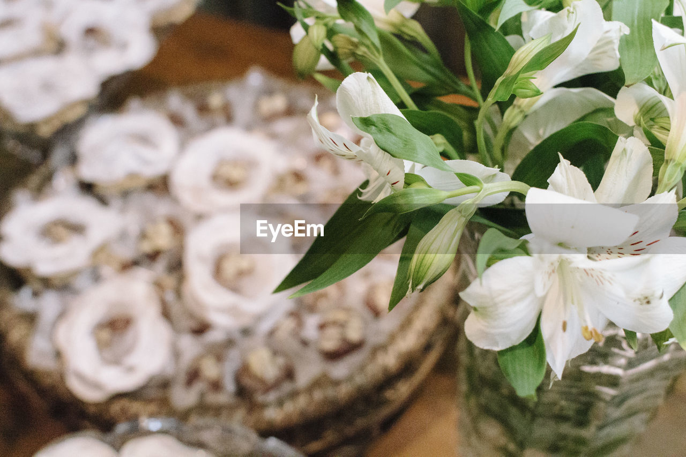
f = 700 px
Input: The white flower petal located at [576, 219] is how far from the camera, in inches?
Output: 9.8 in
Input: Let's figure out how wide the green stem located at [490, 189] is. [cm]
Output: 0.4 cm
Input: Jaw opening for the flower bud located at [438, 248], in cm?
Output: 1.5 cm
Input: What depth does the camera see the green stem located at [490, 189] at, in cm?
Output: 26.4 cm
